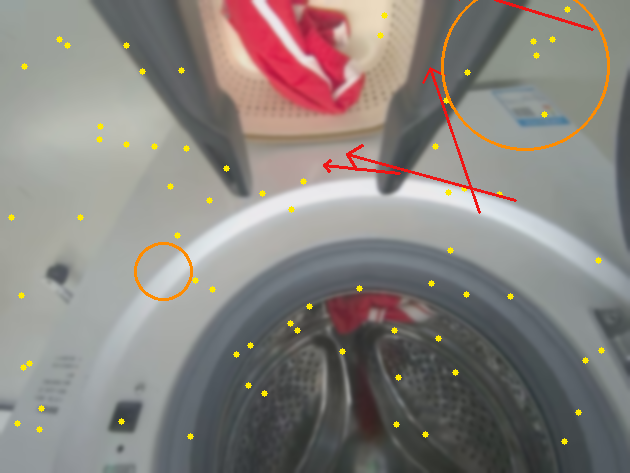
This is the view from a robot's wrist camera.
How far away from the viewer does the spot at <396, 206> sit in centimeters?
around 35.0 cm
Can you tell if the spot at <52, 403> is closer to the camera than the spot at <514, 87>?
yes
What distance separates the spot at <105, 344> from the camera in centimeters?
around 27.5 cm
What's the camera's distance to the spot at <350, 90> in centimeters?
around 37.8 cm
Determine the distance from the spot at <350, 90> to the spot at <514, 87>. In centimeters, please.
around 23.4 cm
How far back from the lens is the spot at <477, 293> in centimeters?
around 29.4 cm
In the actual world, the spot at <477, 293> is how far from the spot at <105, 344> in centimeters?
around 33.2 cm
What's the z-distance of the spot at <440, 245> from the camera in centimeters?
around 32.2 cm
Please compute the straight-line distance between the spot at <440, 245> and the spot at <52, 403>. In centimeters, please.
around 35.8 cm
